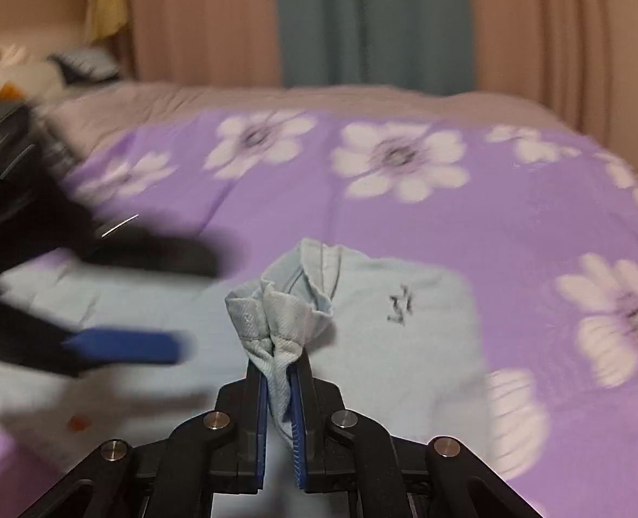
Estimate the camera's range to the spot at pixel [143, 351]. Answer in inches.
6
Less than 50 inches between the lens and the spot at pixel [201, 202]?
Yes
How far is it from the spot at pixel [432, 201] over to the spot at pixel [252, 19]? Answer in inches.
50
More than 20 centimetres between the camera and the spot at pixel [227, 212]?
Yes
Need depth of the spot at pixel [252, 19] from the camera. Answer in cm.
116
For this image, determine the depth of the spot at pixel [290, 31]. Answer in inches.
45
